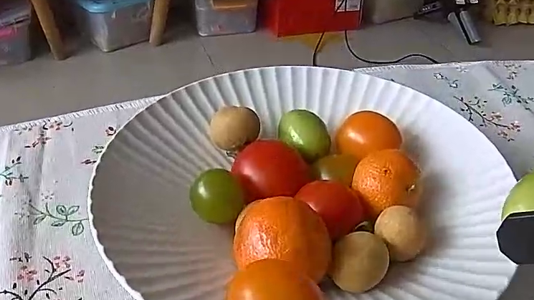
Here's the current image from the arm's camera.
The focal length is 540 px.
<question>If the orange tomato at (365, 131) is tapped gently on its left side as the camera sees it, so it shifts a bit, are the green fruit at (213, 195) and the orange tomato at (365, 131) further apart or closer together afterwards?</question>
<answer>Further apart.</answer>
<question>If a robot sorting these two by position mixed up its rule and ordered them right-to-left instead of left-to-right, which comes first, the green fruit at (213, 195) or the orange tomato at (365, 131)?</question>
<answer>The orange tomato.</answer>
